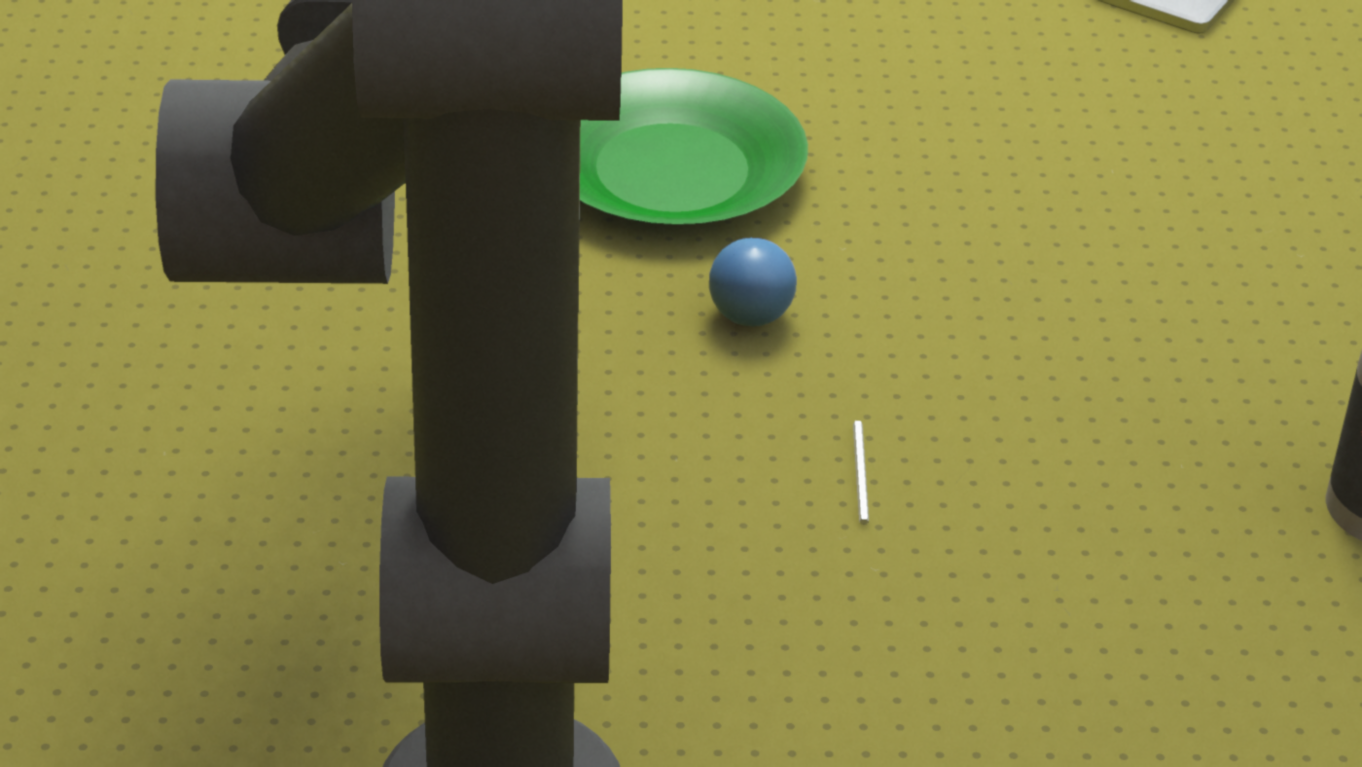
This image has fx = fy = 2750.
[request] distance from camera to the ball at pixel (x=752, y=281), in feet? Round it. Return JSON.
[reply] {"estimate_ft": 5}
[request] distance from camera to the plate at pixel (x=690, y=149), in feet? Round it. Return JSON.
[reply] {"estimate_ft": 6}
[request] distance from camera to point (x=580, y=612), in feet? Round it. Return JSON.
[reply] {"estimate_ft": 4}
[request] distance from camera to point (x=578, y=435), in feet? Round it. Return JSON.
[reply] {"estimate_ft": 5}
[request] distance from camera to point (x=862, y=437), in feet? Round it. Return JSON.
[reply] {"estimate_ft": 5}
[request] distance from camera to point (x=562, y=763), in feet? Round it. Return JSON.
[reply] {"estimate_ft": 4}
